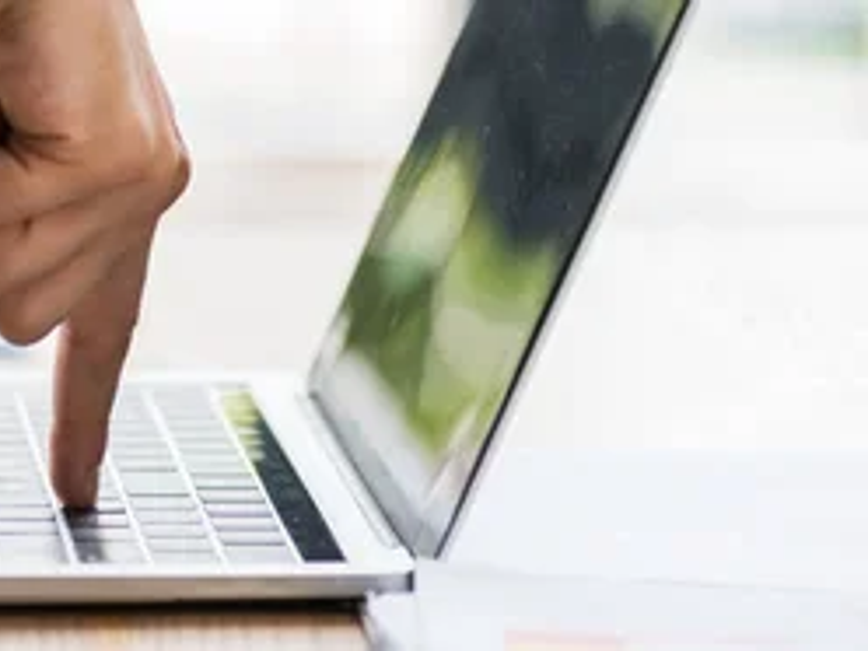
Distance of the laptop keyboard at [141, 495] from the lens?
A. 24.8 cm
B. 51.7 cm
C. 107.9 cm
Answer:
C
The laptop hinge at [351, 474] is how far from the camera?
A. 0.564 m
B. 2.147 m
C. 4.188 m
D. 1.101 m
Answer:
D
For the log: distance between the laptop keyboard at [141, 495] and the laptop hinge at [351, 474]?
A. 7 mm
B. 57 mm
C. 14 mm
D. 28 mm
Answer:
B
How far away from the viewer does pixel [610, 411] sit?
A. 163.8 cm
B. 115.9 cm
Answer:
B
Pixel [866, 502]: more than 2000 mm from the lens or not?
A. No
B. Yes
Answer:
A
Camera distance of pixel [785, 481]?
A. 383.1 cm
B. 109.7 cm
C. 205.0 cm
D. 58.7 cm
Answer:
B
